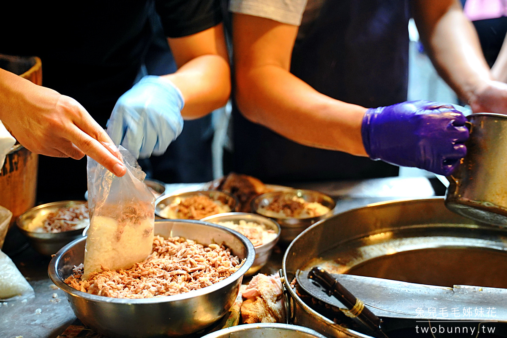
Seen from the camera, the spot at pixel [133, 17] lies at a depth of 112.2 cm.
Seen from the camera, the plastic bag located at [118, 216] lies at a depth of 78.4 cm.
Seen from the camera, the bowl of shredded meat located at [194, 204] lies at a depth of 109.5 cm.
Seen from the camera, the shredded pork topping located at [162, 271] lies at a depth of 77.4 cm.
Seen from the camera, the spot at pixel [403, 152] lies at a depth of 88.9 cm.
Seen from the camera, the metal bowl rim located at [160, 298] lies at a depth of 67.4 cm.
